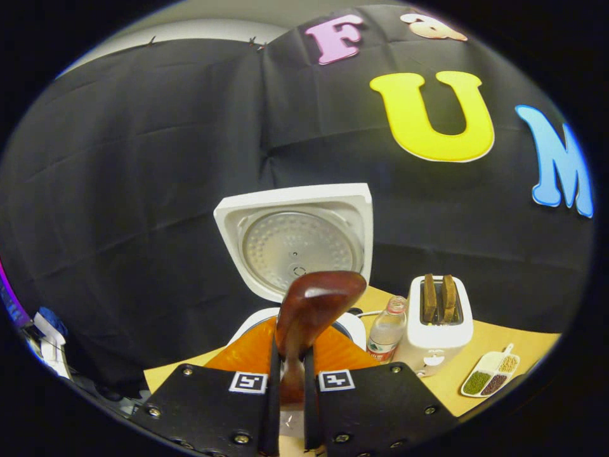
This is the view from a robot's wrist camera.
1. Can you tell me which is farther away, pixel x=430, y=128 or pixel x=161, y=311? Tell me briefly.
Pixel x=161, y=311, by depth.
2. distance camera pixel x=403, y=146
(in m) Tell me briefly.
It's about 0.464 meters away.
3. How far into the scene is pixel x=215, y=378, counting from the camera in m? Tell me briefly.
Close to 0.056 meters.
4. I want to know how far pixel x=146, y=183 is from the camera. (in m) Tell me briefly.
0.638 meters from the camera.
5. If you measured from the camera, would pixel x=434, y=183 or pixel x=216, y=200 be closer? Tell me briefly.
Going with pixel x=434, y=183.
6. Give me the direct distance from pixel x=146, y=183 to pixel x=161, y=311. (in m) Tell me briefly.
Estimated: 0.702 meters.
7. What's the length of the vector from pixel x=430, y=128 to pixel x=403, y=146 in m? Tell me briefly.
Around 0.104 meters.
